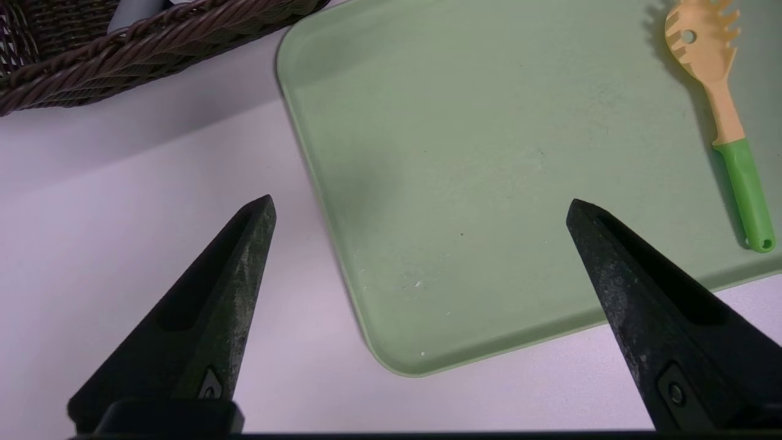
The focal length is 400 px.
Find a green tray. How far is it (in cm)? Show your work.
Pixel: (484, 110)
Opposite edges: (322, 207), (701, 96)
Size in the image = √((701 − 322)² + (207 − 96)²) = 395 px
Real size ≈ 27.6 cm
Distance = focal length × real size / size in the image = 400 × 27.6 / 395 = 27.9 cm
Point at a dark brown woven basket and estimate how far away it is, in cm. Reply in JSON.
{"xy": [69, 65], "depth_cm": 20.3}
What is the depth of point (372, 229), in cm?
29.2
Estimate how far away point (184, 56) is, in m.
0.282
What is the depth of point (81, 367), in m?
0.319
